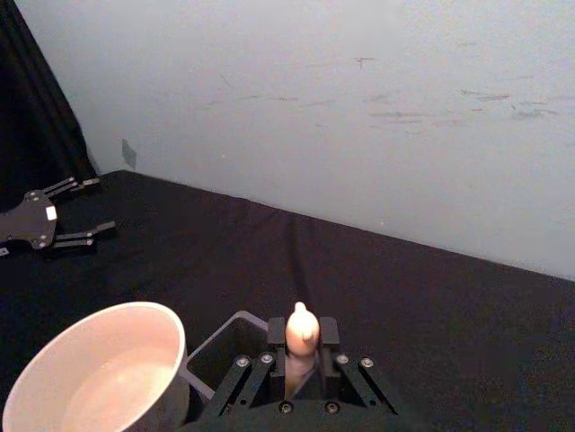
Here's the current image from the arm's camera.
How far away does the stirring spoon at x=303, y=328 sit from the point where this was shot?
145 mm
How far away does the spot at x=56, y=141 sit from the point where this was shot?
877 mm
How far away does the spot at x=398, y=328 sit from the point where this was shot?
339 mm
